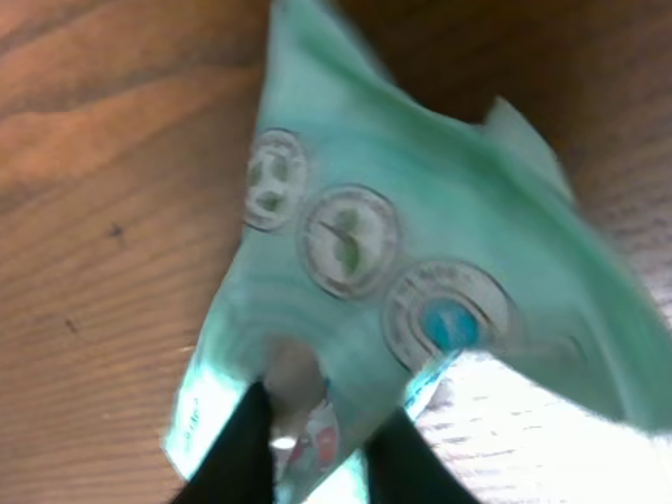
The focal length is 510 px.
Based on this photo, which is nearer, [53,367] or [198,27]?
[198,27]

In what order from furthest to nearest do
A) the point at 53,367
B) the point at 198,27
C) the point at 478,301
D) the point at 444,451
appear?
the point at 53,367, the point at 444,451, the point at 198,27, the point at 478,301

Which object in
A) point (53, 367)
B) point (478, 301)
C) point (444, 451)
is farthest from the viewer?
point (53, 367)

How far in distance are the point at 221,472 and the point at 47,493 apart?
156mm

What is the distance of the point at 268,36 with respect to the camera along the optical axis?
9.8 centimetres

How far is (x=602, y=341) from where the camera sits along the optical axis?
0.086 meters

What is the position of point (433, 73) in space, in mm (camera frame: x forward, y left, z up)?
(93, -18, 33)

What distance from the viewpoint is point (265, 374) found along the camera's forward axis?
0.283ft

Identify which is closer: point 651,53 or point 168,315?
point 651,53

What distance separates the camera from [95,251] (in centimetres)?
13.0

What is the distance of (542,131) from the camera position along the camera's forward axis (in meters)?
0.092

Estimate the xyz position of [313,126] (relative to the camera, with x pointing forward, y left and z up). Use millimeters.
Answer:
(83, 4, 21)

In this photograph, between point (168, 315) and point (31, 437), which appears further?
point (31, 437)

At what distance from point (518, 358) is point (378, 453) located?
0.031 metres

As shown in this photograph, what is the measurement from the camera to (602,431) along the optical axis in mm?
110

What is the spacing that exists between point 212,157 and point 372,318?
0.182ft

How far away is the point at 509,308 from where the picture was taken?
0.264 feet

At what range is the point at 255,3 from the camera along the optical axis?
9.7 cm

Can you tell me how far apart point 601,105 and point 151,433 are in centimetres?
14.2

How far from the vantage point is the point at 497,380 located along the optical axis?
112 mm

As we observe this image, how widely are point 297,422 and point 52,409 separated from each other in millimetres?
117

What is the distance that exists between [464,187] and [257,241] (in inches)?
1.38

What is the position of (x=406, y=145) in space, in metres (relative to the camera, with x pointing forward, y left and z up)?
(0.081, -0.011, 0.017)
